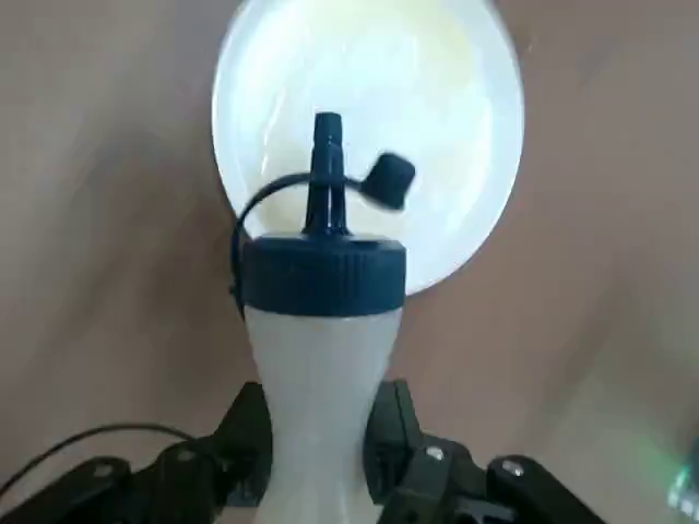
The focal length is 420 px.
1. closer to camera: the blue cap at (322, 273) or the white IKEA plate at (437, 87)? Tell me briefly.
The blue cap is closer.
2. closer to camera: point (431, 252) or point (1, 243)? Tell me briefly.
Point (1, 243) is closer.
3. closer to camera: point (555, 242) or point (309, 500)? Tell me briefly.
Point (309, 500) is closer.
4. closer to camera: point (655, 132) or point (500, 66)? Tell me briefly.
Point (500, 66) is closer.
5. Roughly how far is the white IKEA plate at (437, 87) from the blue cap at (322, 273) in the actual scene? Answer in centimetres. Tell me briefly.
I'd say 19.3 cm.
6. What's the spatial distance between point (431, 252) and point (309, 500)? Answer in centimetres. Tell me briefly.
Somewhere around 17.7 cm.
